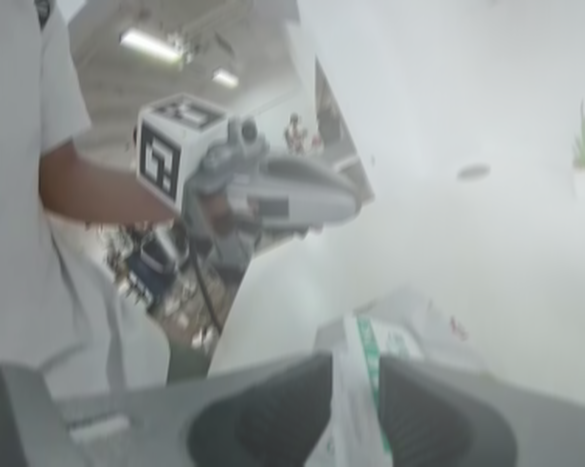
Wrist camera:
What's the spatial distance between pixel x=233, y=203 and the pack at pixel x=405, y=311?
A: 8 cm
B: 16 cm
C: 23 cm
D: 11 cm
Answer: B
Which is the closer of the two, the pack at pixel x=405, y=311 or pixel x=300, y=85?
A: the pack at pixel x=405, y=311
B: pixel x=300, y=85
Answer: A
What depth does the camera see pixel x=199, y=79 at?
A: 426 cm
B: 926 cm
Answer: A
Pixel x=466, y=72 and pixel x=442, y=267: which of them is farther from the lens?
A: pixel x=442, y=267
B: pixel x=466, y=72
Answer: B
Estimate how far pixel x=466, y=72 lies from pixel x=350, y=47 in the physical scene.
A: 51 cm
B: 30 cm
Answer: A
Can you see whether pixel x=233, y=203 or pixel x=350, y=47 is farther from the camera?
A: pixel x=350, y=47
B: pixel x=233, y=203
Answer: A
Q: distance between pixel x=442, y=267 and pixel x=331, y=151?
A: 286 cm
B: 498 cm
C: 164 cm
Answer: C
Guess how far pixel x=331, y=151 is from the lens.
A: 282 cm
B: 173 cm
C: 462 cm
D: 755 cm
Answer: B
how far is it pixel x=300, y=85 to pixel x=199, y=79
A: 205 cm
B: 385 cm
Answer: A
